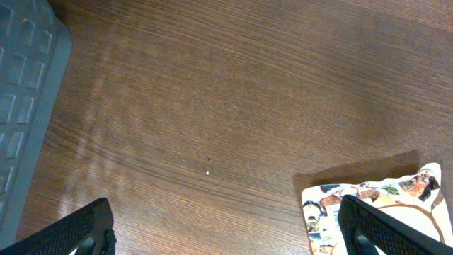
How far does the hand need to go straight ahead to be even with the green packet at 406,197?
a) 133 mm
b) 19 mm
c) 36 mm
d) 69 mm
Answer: a) 133 mm
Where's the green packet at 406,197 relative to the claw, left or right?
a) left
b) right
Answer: b) right
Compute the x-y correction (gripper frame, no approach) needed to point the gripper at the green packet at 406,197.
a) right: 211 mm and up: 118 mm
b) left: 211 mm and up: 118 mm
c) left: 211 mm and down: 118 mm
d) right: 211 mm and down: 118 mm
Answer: d) right: 211 mm and down: 118 mm
